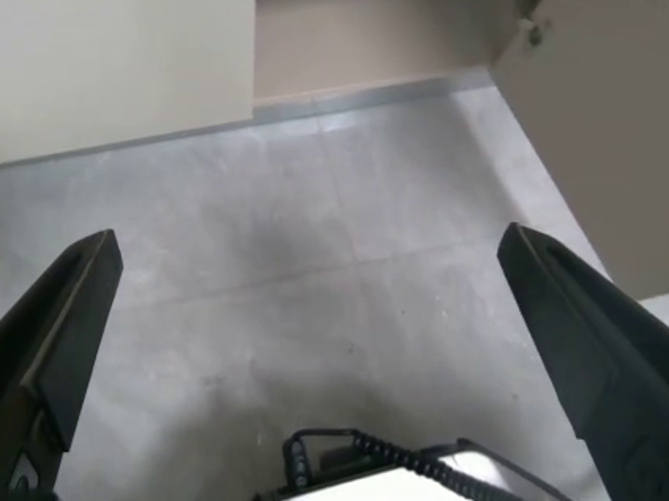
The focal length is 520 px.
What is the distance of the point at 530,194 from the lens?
34.88 inches

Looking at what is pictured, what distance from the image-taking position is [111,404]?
2.356 feet

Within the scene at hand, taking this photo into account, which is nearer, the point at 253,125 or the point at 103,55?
the point at 103,55

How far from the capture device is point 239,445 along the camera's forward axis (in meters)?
0.73

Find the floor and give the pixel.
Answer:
(292, 183)

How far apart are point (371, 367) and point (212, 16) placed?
1.730 ft

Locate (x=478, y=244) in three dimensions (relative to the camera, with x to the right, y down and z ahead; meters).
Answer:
(0.227, -0.008, 0.855)

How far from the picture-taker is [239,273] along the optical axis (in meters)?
0.78

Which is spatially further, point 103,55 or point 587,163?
point 587,163

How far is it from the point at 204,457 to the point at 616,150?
0.68m

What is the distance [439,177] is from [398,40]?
0.725 feet

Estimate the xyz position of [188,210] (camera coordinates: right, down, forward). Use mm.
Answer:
(-227, -62, 779)

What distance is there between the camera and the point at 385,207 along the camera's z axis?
838mm

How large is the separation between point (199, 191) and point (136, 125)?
0.550 feet

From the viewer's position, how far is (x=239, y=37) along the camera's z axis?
54.3 cm

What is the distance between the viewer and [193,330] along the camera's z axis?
29.71 inches

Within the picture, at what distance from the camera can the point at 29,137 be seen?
0.59 meters
